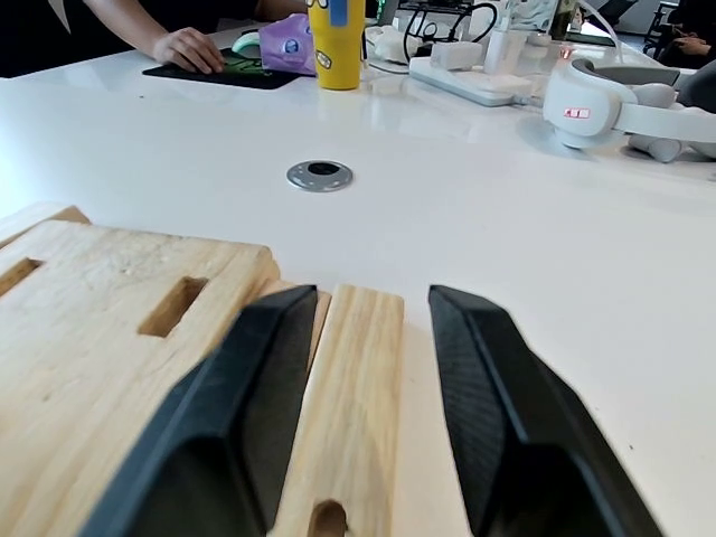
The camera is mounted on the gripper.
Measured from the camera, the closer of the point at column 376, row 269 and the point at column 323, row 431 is the point at column 323, row 431.
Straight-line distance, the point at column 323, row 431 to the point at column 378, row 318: 2 in.
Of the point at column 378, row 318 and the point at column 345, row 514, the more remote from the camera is the point at column 378, row 318.
